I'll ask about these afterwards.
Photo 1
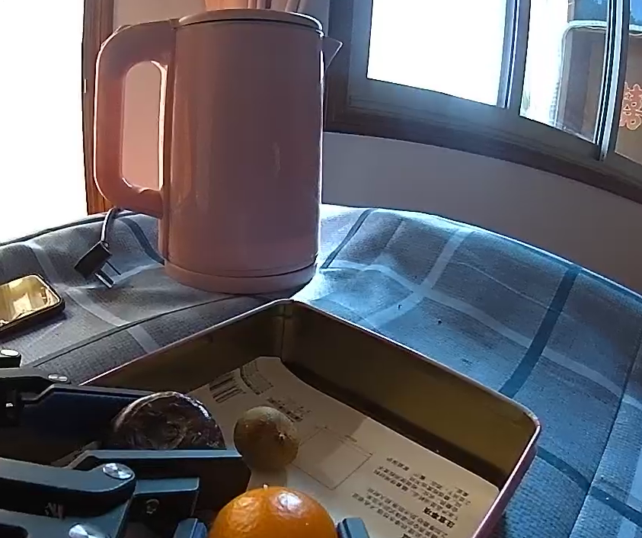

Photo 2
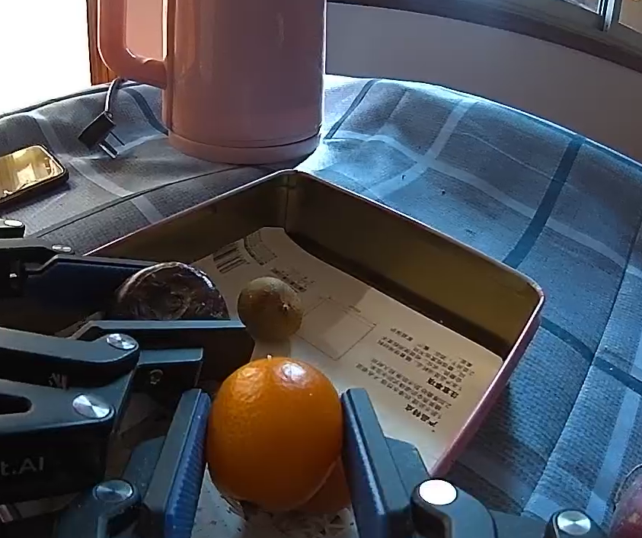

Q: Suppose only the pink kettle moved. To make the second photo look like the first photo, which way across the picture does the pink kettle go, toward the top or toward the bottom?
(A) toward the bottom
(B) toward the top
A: A
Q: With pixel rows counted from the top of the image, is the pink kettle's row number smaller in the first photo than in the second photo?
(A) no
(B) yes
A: A
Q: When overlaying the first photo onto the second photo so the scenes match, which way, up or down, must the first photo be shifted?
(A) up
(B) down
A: A
